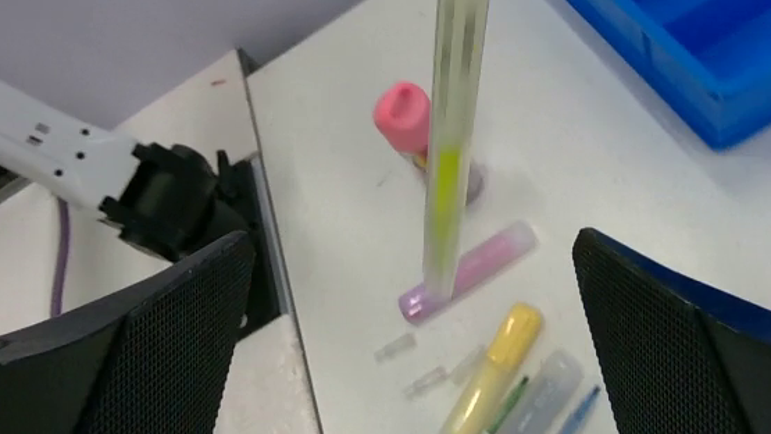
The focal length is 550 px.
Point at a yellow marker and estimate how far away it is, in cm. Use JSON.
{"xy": [473, 412], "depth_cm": 36.8}
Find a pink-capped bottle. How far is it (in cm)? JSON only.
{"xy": [402, 113], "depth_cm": 37.3}
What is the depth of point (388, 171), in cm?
51.9
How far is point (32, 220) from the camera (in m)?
0.723
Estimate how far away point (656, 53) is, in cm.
40.1
